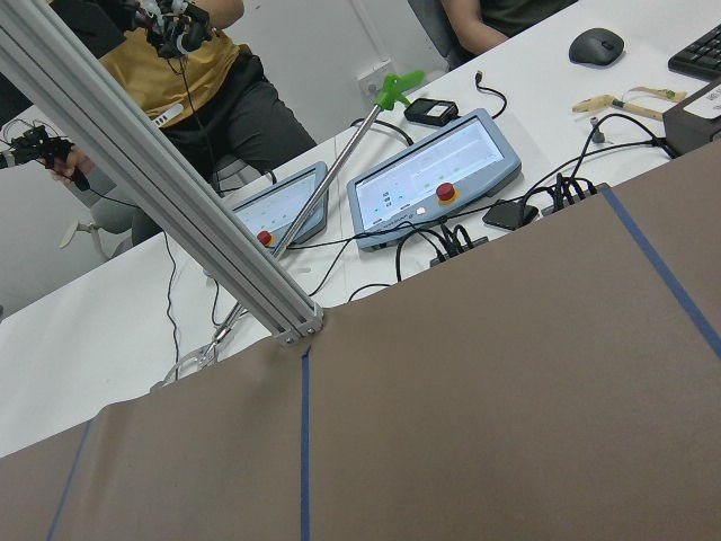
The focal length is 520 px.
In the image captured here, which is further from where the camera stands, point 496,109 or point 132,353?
point 132,353

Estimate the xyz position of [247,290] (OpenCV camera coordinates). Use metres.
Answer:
(-0.134, 0.025, 0.609)

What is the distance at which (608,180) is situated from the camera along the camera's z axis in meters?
0.738

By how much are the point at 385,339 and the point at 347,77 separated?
2031 millimetres

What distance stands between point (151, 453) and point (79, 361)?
612 mm

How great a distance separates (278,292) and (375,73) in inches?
78.08

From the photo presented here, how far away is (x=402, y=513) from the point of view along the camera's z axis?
46.1cm

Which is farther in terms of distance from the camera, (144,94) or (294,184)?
(144,94)

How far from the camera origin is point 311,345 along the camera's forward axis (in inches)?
25.91

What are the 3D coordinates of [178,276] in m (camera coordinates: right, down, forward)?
(-0.421, 0.018, 1.198)

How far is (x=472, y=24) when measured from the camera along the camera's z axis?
1346 millimetres

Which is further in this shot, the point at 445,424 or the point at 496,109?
the point at 496,109

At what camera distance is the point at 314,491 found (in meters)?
0.520

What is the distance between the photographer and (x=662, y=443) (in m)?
0.394

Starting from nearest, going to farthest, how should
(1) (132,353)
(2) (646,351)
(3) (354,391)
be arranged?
(2) (646,351) → (3) (354,391) → (1) (132,353)

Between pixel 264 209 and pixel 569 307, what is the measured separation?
30.56 inches

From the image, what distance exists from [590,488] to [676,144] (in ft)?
1.635

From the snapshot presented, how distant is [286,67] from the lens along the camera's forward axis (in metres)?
2.330

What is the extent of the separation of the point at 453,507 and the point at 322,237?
64.0 centimetres

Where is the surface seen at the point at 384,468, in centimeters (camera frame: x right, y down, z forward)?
(2.2, 19.1, 49.8)

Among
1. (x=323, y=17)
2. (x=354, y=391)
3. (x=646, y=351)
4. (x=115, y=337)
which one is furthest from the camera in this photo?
(x=323, y=17)

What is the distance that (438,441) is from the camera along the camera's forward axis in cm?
48.8

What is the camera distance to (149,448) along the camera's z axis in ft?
2.264
